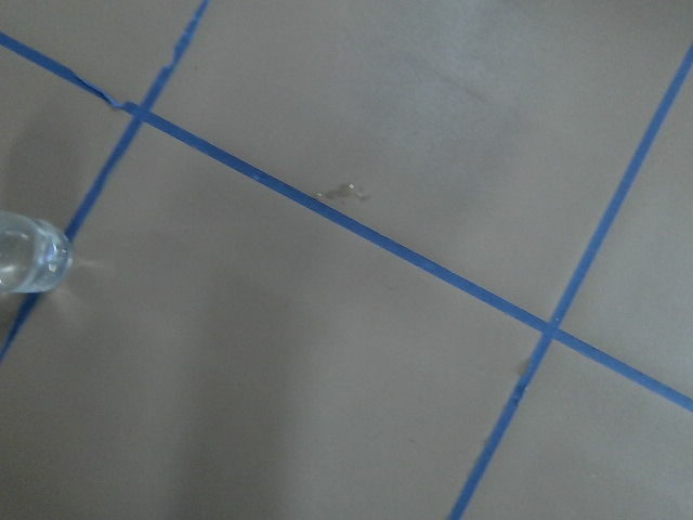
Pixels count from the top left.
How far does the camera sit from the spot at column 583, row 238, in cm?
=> about 44.3 centimetres
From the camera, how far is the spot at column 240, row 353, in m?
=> about 0.425 metres
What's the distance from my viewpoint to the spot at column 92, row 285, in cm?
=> about 42.1 centimetres
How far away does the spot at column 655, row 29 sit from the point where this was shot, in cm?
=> about 45.6 centimetres
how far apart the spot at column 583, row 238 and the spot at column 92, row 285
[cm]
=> about 42.5 centimetres
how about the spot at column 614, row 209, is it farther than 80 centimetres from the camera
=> no
